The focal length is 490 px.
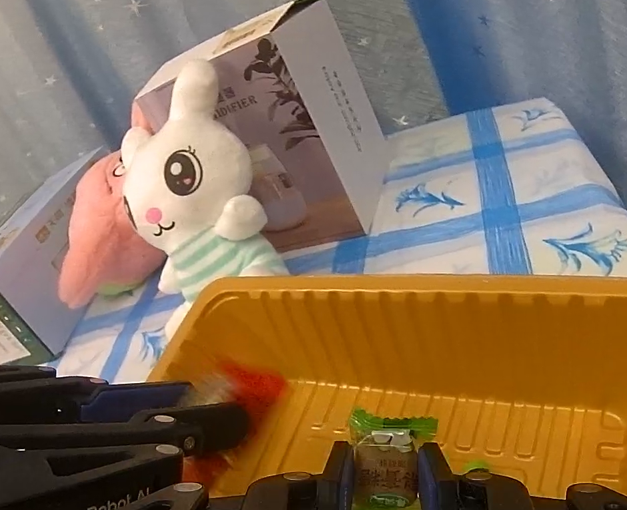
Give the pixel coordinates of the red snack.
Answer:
(253, 384)

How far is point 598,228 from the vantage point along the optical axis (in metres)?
0.299

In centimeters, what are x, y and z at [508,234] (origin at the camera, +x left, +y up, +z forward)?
(-13.5, 1.7, 33.1)

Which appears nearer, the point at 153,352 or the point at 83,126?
the point at 153,352

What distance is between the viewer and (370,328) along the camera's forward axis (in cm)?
25.3

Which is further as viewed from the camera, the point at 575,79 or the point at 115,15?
the point at 115,15

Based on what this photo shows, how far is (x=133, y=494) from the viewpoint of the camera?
0.116m

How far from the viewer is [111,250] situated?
46.3 centimetres

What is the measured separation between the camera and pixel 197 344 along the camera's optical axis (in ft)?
0.956

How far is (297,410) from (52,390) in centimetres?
15.9

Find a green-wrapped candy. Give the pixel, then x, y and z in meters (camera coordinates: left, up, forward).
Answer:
[390, 461], at (-0.021, -0.057, 0.129)

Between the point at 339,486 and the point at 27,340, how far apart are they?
51.5 cm

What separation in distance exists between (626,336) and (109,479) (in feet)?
0.646

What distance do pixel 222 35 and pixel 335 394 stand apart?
0.289m

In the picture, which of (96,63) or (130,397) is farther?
(96,63)

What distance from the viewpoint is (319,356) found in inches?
11.33

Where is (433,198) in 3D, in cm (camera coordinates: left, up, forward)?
(-9.9, 4.9, 41.0)

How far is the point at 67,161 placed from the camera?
2.682 feet

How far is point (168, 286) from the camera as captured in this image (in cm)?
38.6
